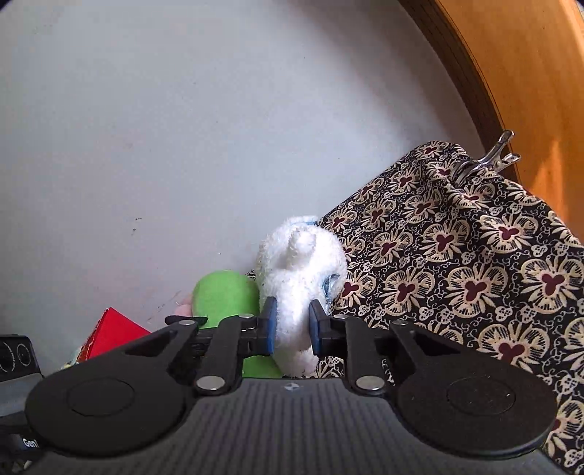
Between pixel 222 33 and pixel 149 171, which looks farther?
pixel 149 171

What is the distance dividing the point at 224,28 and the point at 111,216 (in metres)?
0.305

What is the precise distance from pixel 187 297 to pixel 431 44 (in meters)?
0.522

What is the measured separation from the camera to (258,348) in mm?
94

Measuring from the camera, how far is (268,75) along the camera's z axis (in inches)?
10.08

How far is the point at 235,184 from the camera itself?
0.330 m

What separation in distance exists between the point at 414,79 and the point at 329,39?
0.359 feet

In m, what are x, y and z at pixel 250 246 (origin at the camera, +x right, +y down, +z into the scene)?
(-0.062, 0.011, 0.387)

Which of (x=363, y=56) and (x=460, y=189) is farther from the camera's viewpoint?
(x=363, y=56)

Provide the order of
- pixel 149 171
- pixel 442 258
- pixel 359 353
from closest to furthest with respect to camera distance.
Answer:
pixel 359 353 < pixel 442 258 < pixel 149 171

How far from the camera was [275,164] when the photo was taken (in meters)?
0.317

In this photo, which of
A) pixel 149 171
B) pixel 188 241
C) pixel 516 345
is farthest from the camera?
pixel 188 241

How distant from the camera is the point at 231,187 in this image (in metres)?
0.332

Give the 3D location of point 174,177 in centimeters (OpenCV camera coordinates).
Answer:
(-15.2, -7.9, 31.9)

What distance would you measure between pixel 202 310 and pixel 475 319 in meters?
0.212

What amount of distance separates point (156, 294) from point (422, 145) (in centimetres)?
48.2

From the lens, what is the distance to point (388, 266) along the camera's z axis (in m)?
0.215

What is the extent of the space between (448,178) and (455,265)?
0.103 meters

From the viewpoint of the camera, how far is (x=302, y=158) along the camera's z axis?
0.314 meters

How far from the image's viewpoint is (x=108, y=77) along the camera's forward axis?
0.232 m

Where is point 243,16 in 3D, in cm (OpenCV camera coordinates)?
(-5.3, -23.5, 21.3)

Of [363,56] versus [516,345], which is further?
[363,56]

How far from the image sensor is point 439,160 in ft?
0.826
